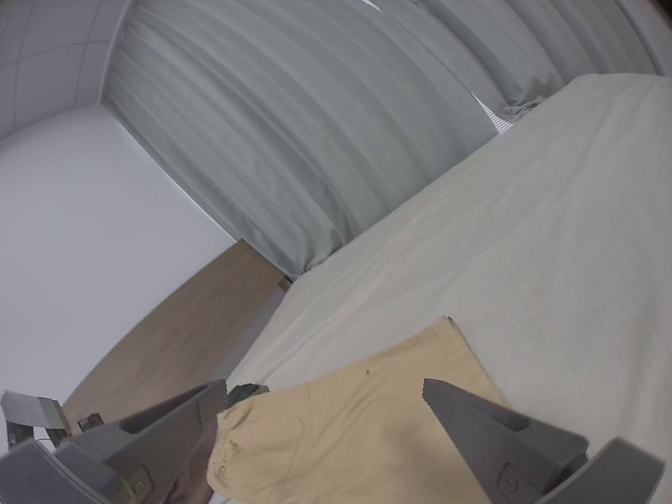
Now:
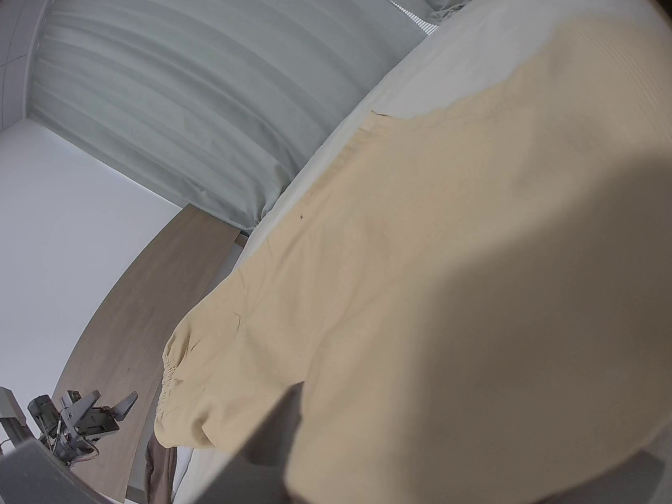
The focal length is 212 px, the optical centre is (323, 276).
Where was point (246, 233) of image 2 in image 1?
[289, 279]
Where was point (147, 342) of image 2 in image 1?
[180, 365]
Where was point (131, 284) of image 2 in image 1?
[176, 306]
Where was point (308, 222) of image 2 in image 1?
[374, 384]
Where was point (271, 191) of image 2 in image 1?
[321, 249]
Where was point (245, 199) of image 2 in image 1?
[295, 249]
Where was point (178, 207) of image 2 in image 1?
[231, 238]
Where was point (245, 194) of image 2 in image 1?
[297, 245]
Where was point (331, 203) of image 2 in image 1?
[395, 380]
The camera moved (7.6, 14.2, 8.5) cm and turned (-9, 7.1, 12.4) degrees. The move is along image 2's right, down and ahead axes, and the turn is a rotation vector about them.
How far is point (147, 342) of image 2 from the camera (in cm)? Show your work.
Same point in image 1: (180, 365)
Lens distortion: too large to triangulate
Depth: about 70.0 cm
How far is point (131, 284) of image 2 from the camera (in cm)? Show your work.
Same point in image 1: (176, 306)
Lens distortion: too large to triangulate
Depth: about 76.9 cm
